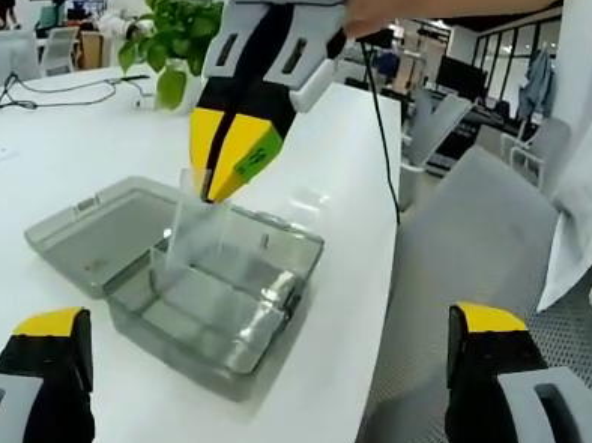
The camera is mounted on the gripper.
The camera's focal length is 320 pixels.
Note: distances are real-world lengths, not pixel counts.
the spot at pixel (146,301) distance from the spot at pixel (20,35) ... 121 centimetres.
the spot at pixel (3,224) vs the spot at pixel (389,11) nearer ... The spot at pixel (389,11).
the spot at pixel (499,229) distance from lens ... 26 centimetres.
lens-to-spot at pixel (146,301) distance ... 23 centimetres.
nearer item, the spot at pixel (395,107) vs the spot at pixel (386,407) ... The spot at pixel (386,407).
